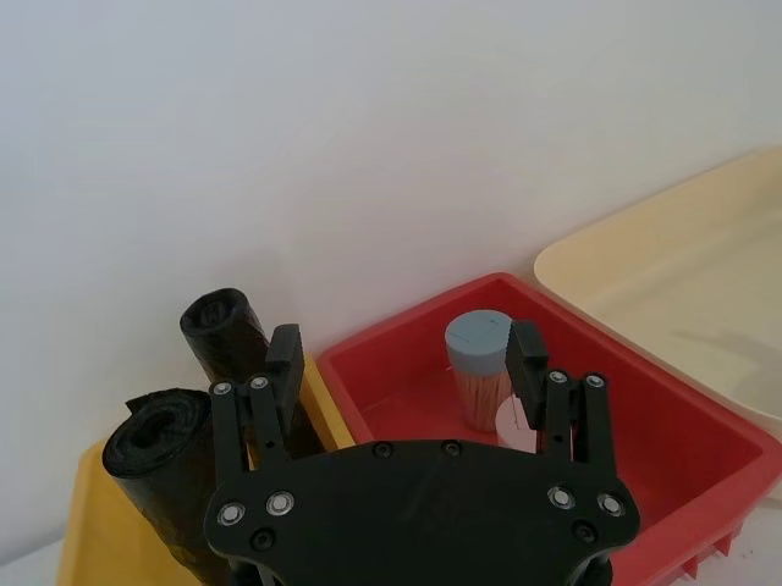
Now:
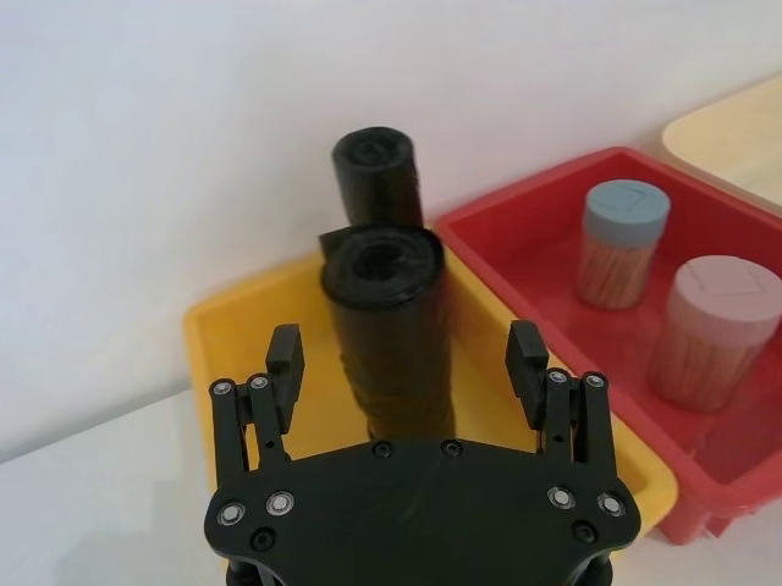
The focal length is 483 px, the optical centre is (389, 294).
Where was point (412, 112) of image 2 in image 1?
[280, 266]
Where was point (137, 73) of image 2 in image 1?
[21, 262]
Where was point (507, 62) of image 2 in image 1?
[367, 216]
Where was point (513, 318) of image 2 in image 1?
hidden
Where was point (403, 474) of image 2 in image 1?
on the gripper
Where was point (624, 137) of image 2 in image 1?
[509, 262]
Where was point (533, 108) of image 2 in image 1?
[403, 249]
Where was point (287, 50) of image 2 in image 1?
[154, 231]
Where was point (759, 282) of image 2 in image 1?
hidden
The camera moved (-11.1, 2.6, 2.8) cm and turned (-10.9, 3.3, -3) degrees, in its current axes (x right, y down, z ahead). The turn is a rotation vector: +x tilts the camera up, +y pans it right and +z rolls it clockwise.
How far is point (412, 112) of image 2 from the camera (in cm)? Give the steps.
In image 1: (280, 266)
Lens distortion: small
Corrected for the turn = (280, 266) rotated by (10.9, -3.3, 3) degrees = (251, 164)
Parallax in x = 251 − 412 = -161 px
Pixels from centre = 251 − 389 = -138 px
Depth = (focal length × move right − pixels from centre × move ahead) / parallax = (483 × (-11.1) − (-138) × 2.8) / (-161) = (-5361.3 − (-386.4)) / (-161) = -4974.9 / (-161) = 30.9 cm
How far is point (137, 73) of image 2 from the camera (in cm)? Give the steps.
In image 1: (21, 262)
Lens distortion: small
Corrected for the turn = (21, 262) rotated by (10.9, -3.3, 3) degrees = (-35, 141)
Parallax in x = -35 − 137 = -172 px
Pixels from centre = -35 − 389 = -424 px
Depth = (focal length × move right − pixels from centre × move ahead) / parallax = (483 × (-11.1) − (-424) × 2.8) / (-172) = (-5361.3 − (-1187.2)) / (-172) = -4174.1 / (-172) = 24.3 cm
